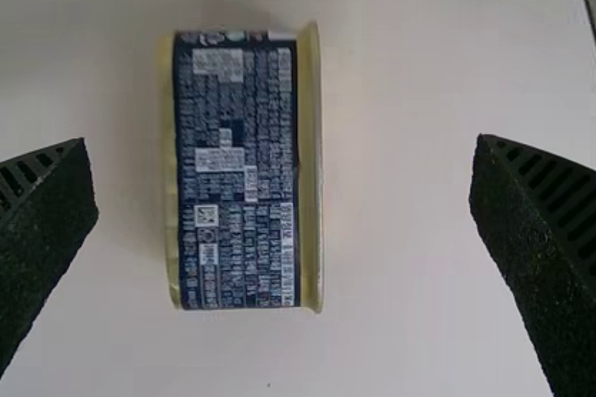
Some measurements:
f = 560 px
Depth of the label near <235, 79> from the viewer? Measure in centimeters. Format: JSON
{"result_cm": 16.9}
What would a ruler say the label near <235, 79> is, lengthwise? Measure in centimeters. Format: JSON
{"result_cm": 8.6}
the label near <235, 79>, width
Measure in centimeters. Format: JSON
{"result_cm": 3.6}
